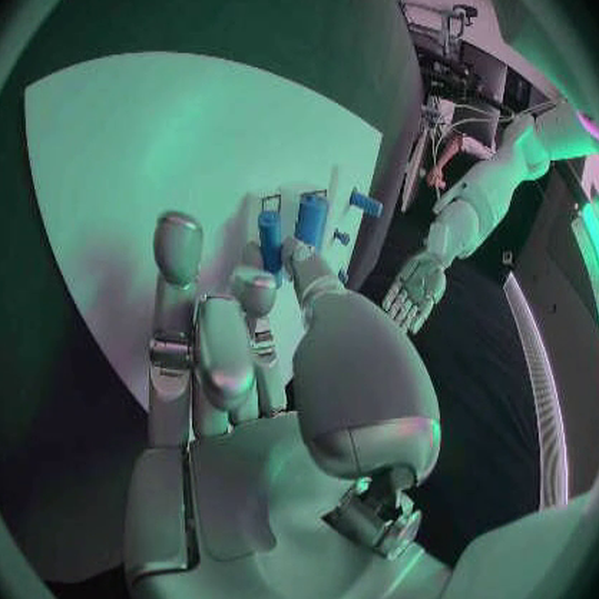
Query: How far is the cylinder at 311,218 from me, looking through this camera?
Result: 149 mm
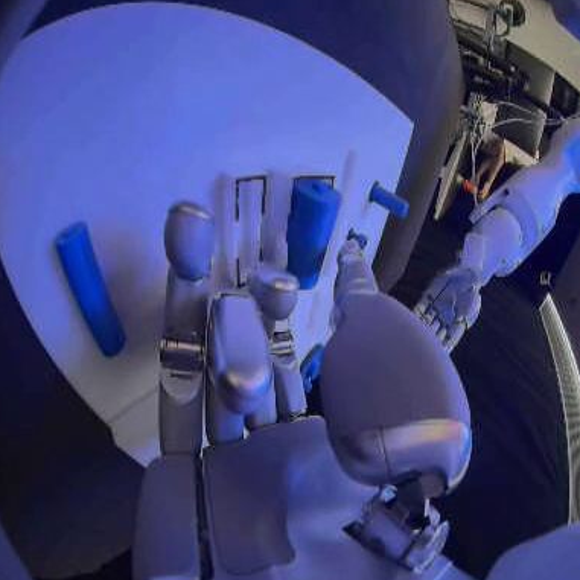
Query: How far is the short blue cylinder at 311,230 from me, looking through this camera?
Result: 125 mm
